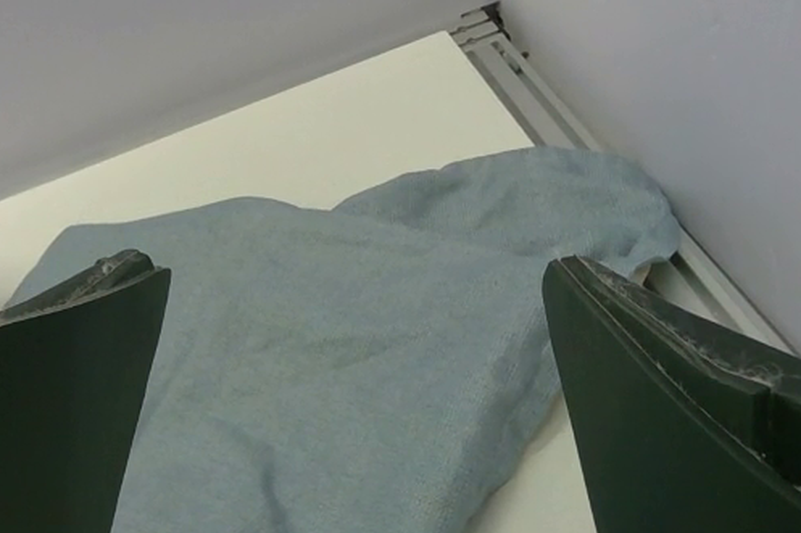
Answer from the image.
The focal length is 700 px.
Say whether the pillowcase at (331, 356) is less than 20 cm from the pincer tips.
no
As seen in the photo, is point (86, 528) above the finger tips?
no
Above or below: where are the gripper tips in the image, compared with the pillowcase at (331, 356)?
above
